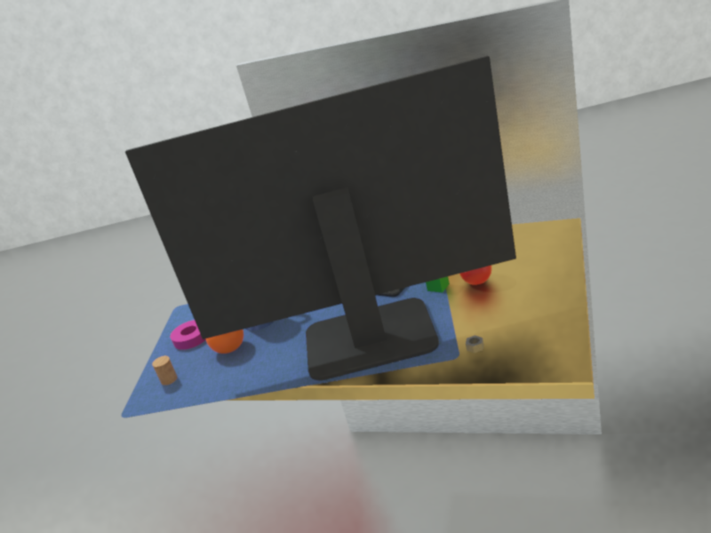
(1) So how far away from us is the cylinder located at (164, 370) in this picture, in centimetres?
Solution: 112.7 centimeters
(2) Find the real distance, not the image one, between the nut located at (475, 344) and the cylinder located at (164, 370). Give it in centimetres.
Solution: 53.3 centimeters
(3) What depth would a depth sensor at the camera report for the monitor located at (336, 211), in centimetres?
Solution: 97.5 centimeters
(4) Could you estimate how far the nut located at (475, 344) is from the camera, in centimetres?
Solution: 101.5 centimeters
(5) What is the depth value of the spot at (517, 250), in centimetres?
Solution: 127.0 centimeters
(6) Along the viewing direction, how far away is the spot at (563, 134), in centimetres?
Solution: 141.9 centimeters
